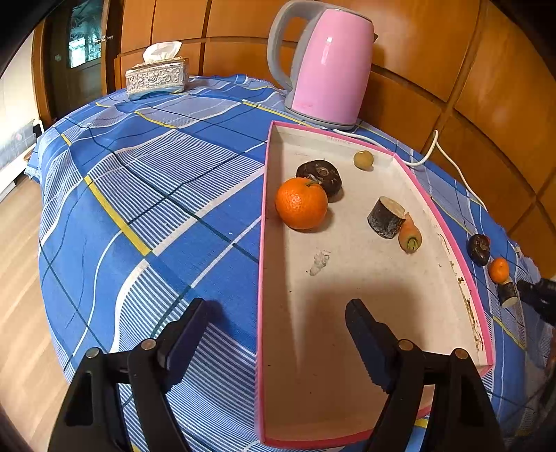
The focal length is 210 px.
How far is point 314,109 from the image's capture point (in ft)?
1.028

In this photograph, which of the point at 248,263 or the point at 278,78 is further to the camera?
the point at 278,78

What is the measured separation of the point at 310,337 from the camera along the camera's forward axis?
0.117m

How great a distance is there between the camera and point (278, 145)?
25.2 cm

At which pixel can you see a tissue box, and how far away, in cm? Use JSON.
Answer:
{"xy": [157, 78], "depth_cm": 36.4}

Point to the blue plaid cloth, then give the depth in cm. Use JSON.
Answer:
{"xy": [156, 194], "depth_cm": 16.9}

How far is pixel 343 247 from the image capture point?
0.165 m

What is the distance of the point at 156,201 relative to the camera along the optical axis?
163mm

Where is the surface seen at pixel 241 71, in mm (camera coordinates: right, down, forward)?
(-110, -544, 514)

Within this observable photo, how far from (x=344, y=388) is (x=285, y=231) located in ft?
0.391

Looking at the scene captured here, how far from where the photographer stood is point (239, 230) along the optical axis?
0.158 m

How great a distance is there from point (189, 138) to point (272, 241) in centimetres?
20.4

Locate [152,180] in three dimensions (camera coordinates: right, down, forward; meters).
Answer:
(-0.123, -0.061, 0.180)

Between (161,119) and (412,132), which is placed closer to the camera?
(161,119)

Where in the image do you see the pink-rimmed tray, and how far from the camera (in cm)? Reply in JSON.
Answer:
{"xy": [342, 414], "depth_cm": 8.8}

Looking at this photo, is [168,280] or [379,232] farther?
[379,232]

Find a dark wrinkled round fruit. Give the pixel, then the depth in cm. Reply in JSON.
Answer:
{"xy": [321, 175], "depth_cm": 18.3}

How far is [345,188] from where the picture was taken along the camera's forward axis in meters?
0.220

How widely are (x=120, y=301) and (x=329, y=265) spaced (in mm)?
154

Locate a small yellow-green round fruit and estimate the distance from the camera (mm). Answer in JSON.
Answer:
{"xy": [363, 160], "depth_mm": 247}

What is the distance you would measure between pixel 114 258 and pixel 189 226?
0.215 ft

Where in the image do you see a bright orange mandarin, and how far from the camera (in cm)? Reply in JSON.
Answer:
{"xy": [300, 203], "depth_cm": 14.5}

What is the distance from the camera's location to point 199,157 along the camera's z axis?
220 millimetres
